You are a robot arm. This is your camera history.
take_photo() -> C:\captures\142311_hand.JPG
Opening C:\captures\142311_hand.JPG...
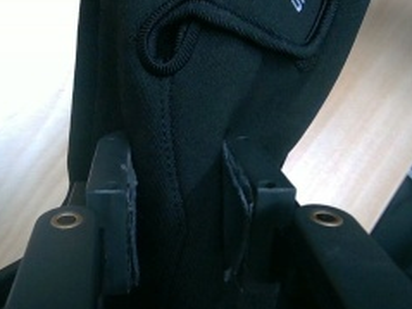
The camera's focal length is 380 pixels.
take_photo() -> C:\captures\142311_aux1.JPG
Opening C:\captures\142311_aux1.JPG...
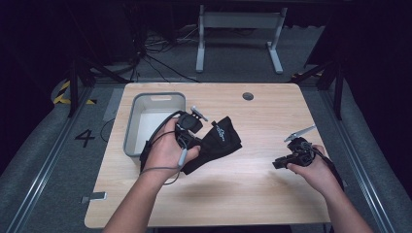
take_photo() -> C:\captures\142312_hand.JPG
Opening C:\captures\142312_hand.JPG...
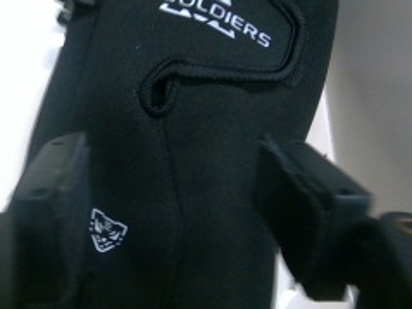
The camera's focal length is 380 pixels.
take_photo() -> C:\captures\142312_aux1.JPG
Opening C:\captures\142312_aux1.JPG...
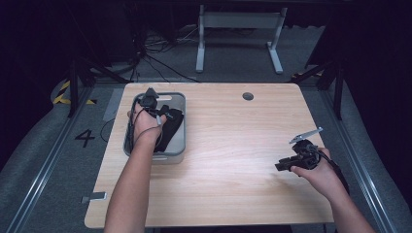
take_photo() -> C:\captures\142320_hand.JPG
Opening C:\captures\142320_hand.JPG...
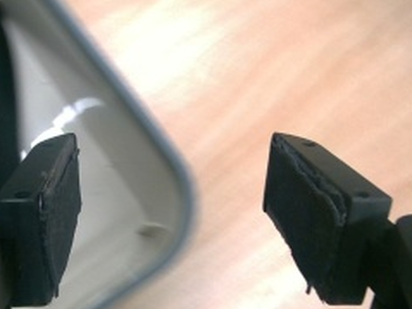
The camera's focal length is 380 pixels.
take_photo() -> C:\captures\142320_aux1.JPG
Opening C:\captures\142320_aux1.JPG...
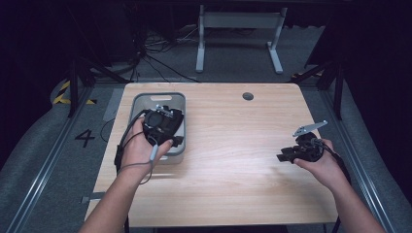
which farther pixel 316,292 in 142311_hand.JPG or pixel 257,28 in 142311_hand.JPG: pixel 257,28 in 142311_hand.JPG
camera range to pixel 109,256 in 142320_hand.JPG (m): 0.232
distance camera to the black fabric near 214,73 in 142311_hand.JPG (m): 0.084
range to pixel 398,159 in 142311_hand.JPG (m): 0.348
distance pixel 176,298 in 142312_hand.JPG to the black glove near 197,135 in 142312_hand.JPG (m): 0.055
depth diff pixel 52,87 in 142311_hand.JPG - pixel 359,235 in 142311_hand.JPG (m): 0.183
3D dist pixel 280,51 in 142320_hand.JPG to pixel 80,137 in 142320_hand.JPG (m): 0.178
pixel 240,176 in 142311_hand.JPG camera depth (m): 0.084
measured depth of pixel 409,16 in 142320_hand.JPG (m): 0.373
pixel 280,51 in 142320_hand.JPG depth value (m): 0.322
